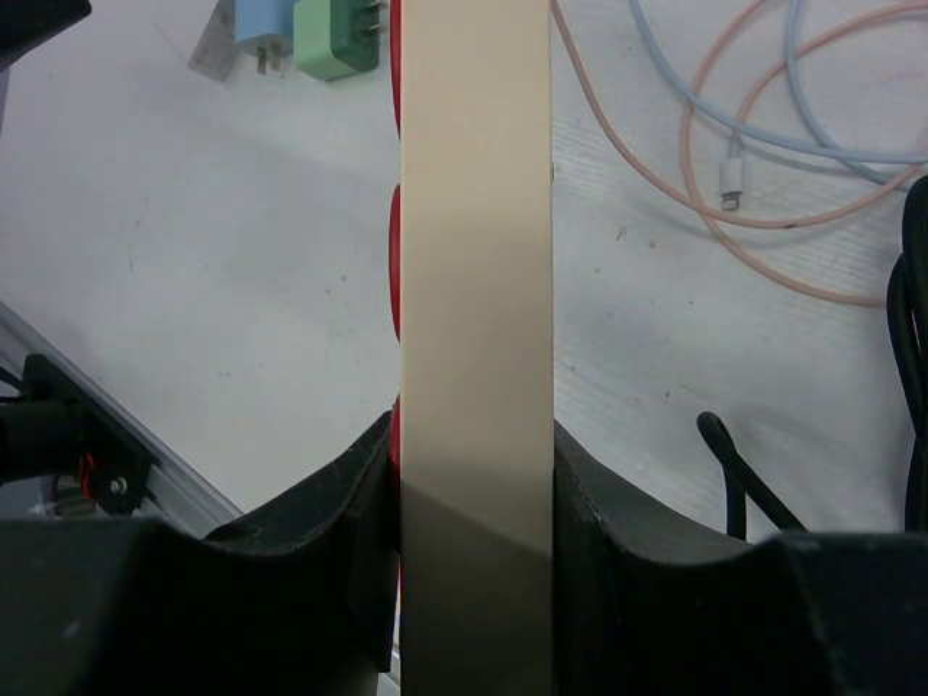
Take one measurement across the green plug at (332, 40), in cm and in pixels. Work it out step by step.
Actual span ≈ 4.9 cm
Edges: (295, 40), (379, 40)
Apparent span = 379 − 295 = 84 px
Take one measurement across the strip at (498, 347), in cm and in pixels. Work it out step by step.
Actual span ≈ 2.7 cm
Edges: (401, 347), (551, 348)
Apparent span = √((551 − 401)² + (348 − 347)²) = 150 px
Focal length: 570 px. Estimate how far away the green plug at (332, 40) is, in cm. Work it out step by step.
Depth = focal length × actual span ÷ apparent span = 570 × 4.9 ÷ 84 = 33.2 cm
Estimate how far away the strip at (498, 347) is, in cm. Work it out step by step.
Depth = focal length × actual span ÷ apparent span = 570 × 2.7 ÷ 150 = 10.3 cm
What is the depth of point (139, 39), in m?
0.444
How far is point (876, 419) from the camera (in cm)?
21.8
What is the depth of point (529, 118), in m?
0.103
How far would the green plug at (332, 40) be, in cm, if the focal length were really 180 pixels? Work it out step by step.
Depth = focal length × actual span ÷ apparent span = 180 × 4.9 ÷ 84 = 10.5 cm
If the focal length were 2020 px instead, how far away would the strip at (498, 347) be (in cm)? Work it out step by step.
Depth = focal length × actual span ÷ apparent span = 2020 × 2.7 ÷ 150 = 36.4 cm
